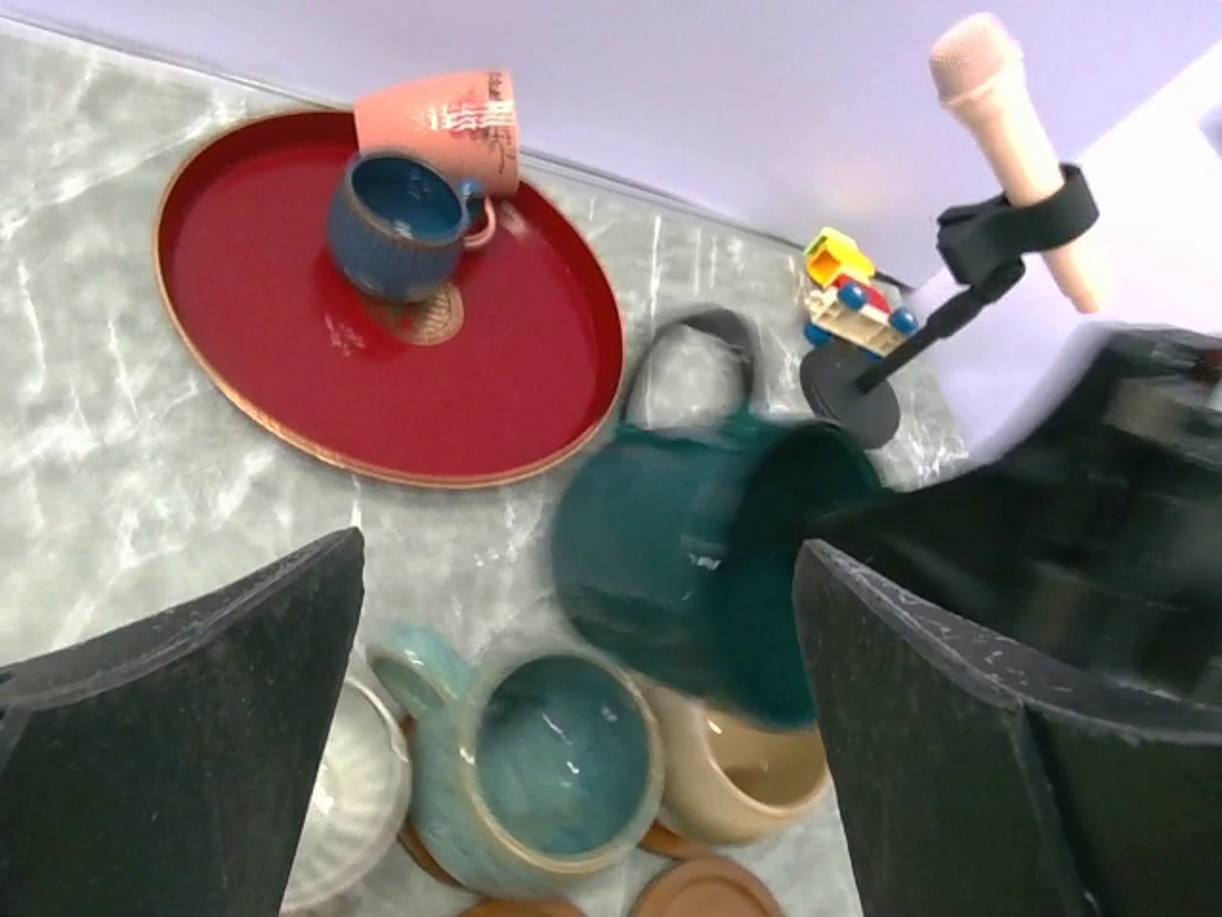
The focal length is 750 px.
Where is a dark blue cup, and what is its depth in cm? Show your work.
Position in the image: (417, 209)
Edges: (381, 299), (431, 167)
Span in the image = sqrt((431 - 381)^2 + (299 - 167)^2) = 141 px
Actual span: about 9.2 cm
Distance = focal length * actual span / span in the image = 750 * 9.2 / 141 = 48.9 cm
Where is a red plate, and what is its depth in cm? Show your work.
Position in the image: (482, 386)
Edges: (161, 218), (616, 396)
Span in the image = sqrt((616 - 161)^2 + (396 - 218)^2) = 489 px
Actual span: about 29.6 cm
Distance = focal length * actual span / span in the image = 750 * 29.6 / 489 = 45.4 cm
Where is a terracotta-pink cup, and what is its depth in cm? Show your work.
Position in the image: (455, 119)
Edges: (358, 133), (516, 133)
Span in the image = 516 - 358 = 158 px
Actual span: about 10.4 cm
Distance = focal length * actual span / span in the image = 750 * 10.4 / 158 = 49.4 cm
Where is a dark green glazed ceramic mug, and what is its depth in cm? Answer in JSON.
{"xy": [680, 524], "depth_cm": 19.4}
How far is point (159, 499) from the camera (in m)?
0.37
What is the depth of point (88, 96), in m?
0.46
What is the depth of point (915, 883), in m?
0.09
